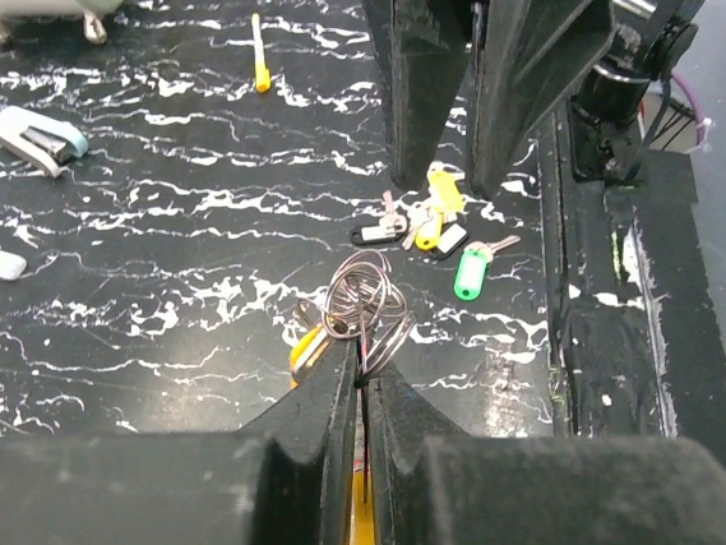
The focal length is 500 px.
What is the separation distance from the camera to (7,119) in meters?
0.52

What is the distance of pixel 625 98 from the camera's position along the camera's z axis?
0.48 m

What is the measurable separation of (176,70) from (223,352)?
1.238ft

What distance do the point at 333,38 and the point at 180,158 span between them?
9.80 inches

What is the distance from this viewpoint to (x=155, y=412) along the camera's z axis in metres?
0.38

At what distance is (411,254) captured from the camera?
44.9 centimetres

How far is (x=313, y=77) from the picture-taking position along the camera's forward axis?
583 millimetres

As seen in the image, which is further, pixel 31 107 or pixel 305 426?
pixel 31 107

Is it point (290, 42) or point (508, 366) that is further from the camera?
point (290, 42)

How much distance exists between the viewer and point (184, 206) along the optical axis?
1.598 feet

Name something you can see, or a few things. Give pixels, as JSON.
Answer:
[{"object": "ring", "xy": [368, 300]}]

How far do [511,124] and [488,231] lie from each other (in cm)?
29.8

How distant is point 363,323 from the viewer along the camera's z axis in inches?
5.38

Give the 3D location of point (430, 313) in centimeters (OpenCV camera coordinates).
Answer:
(5.6, 3.4, 41.7)

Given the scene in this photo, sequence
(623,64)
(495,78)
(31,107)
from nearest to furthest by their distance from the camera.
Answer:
(495,78)
(623,64)
(31,107)

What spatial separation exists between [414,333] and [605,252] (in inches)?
7.54

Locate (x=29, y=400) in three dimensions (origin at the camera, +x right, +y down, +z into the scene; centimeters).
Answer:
(-26.3, 10.1, 38.8)

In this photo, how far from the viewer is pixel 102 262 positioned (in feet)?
1.49
